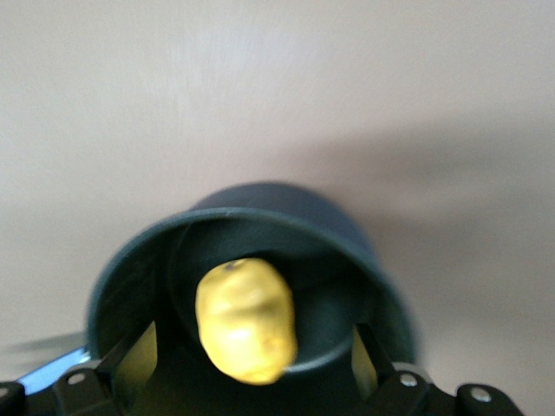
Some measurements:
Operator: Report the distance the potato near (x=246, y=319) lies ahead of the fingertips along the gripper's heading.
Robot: 1.0 in
